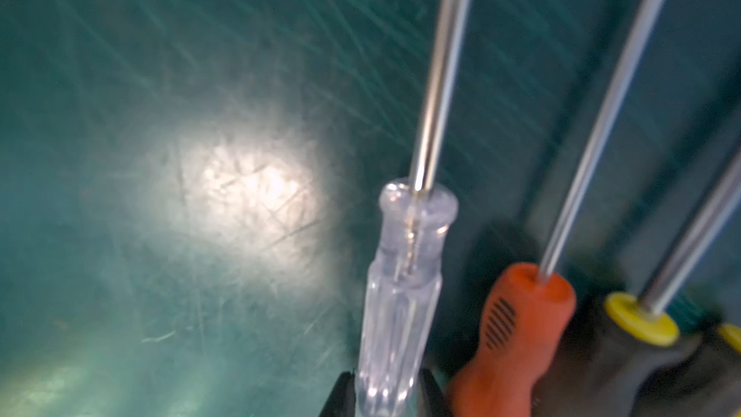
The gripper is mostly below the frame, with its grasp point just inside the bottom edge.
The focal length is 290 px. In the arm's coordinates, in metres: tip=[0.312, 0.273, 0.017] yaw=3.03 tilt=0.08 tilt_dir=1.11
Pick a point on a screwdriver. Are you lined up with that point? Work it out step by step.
Screwdriver: at (529, 307)
Going straight down, the gripper lands at: (393, 403)
Offset right in the picture ≈ 0.028 m
Offset up in the picture ≈ 0.047 m
Picture right, in the arm's axes = (cos(yaw), sin(yaw)) = (cos(3.03), sin(3.03)) = (-0.994, 0.111)
Picture up, in the arm's axes = (-sin(yaw), cos(yaw)) = (-0.111, -0.994)
Move = offset right × picture right + offset up × picture up = 0.028 × (-0.994, 0.111) + 0.047 × (-0.111, -0.994) = (-0.033, -0.044) m
New position = tip + move = (0.312, 0.273) + (-0.033, -0.044) = (0.279, 0.229) m
Length of the move = √((-0.033)² + (-0.044)²) = 0.055 m
Lined up (within 0.02 m)? 0.055 ≥ 0.02, so no
